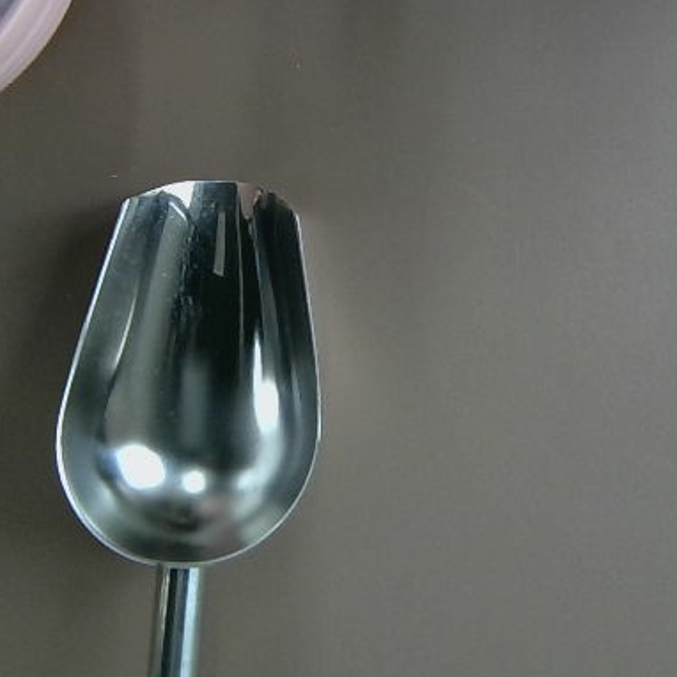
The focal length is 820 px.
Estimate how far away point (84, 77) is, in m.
0.343
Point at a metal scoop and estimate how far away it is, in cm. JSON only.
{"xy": [190, 424], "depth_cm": 32.0}
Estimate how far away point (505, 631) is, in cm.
35.1
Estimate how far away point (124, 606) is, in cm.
34.6
